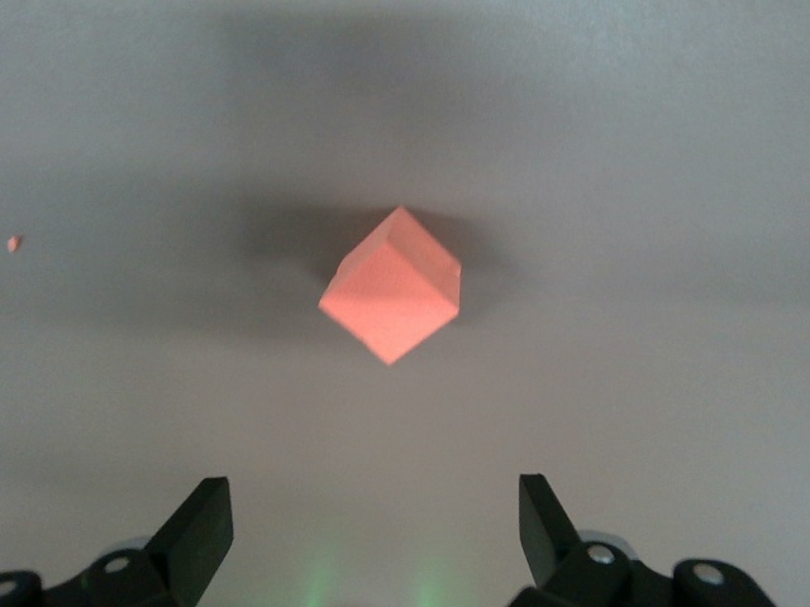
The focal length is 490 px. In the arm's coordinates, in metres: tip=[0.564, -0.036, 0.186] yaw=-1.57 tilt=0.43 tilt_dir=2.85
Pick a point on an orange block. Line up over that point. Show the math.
Orange block: pixel (391, 285)
Spot straight below the gripper: (416, 293)
Offset right in the image ≈ -0.015 m
Offset up in the image ≈ 0.004 m
Image right, in the arm's axes = (cos(yaw), sin(yaw)) = (cos(-1.57), sin(-1.57)) = (0.001, -1.000)
Image up, in the arm's axes = (-sin(yaw), cos(yaw)) = (1.000, 0.001)
Move = offset right × image right + offset up × image up = -0.015 × (0.001, -1.000) + 0.004 × (1.000, 0.001) = (0.004, 0.015) m
Target = tip + move = (0.564, -0.036) + (0.004, 0.015) = (0.568, -0.021) m
Distance to move = √(0.004² + 0.015²) = 0.016 m
Already lined up (within 0.02 m)? 0.016 < 0.02, so yes
